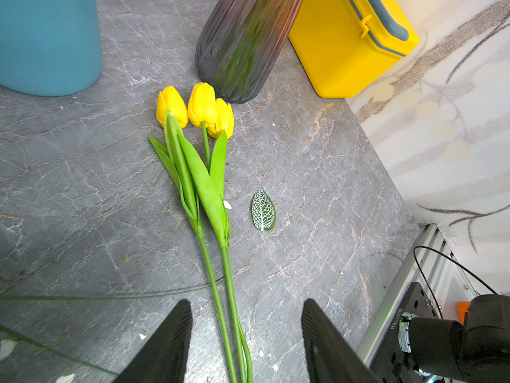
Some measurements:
Is the yellow tulip near 170,101 sitting left or right of the fingertips? left
Is the arm lined up on the stem near 206,138, give or take 2.5 centimeters? Answer yes or no. no
Relative move from jaws to the bloom near 225,124, in centimeters? left: 2.2 centimeters / up: 3.9 centimeters / forward: 19.3 centimeters
How far away does the yellow tulip near 170,101 sit from the point where this was shot, in centimeters? around 22.2 centimeters
